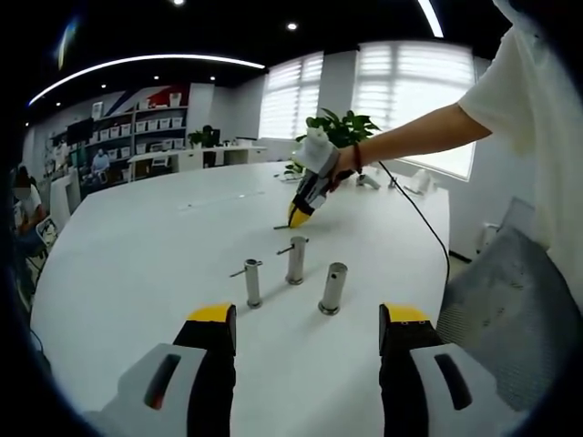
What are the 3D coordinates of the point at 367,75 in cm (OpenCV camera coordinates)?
(88.5, -208.2, 204.0)

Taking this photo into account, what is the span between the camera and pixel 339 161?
0.340 metres

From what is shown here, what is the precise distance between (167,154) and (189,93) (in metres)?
2.746

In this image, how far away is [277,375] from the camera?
0.431 feet

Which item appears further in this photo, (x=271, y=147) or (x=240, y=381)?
(x=271, y=147)

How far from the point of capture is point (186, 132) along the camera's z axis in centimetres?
389.3

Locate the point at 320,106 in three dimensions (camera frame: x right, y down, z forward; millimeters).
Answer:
(242, -1855, 2682)

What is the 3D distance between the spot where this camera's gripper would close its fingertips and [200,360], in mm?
79

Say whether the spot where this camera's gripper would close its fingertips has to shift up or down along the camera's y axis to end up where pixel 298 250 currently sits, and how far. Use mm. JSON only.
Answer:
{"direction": "up", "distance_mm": 23}

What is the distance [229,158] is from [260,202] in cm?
353.2

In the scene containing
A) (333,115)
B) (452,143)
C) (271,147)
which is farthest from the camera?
(271,147)

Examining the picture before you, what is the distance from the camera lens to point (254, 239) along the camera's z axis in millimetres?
347

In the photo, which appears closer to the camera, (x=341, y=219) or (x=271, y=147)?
(x=341, y=219)

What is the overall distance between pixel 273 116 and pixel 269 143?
0.608 meters

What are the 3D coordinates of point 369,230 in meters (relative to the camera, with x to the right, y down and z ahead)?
(0.151, 0.021, 0.436)

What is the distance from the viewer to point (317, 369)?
0.142 meters

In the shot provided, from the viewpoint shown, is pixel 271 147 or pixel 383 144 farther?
pixel 271 147

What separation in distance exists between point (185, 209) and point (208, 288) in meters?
0.312

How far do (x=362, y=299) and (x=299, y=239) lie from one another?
0.116 meters

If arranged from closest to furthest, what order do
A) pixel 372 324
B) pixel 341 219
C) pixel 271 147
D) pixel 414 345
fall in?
pixel 414 345 → pixel 372 324 → pixel 341 219 → pixel 271 147

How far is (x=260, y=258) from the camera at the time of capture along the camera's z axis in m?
0.299

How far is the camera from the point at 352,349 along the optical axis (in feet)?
0.538

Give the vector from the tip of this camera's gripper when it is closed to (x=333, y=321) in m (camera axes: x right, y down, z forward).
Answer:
(0.030, 0.056, 0.083)

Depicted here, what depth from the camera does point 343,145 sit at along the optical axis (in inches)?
30.97

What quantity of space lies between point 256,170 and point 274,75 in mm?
3744

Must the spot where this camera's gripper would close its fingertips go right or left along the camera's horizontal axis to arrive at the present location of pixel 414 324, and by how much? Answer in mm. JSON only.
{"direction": "right", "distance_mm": 51}

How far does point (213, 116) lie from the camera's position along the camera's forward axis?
426.5 cm
